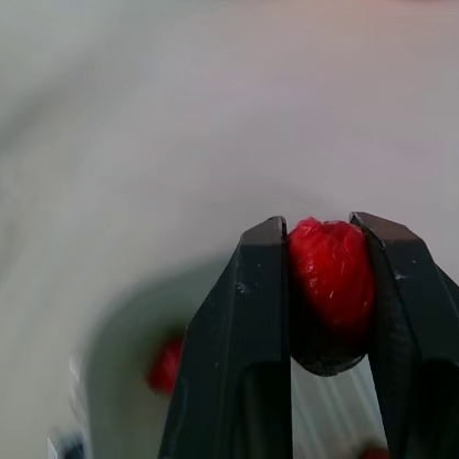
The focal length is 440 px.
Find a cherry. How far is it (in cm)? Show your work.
Pixel: (330, 272)
Endpoints: (329, 221), (336, 373)
Span in pixels = √((336 - 329)² + (373 - 221)²) = 152 px
True span ≈ 2.7 cm
Depth = focal length × true span / span in pixels = 440 × 2.7 / 152 = 7.8 cm
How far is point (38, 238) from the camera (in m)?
0.276
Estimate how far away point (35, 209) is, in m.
0.288
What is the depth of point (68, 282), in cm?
25.8
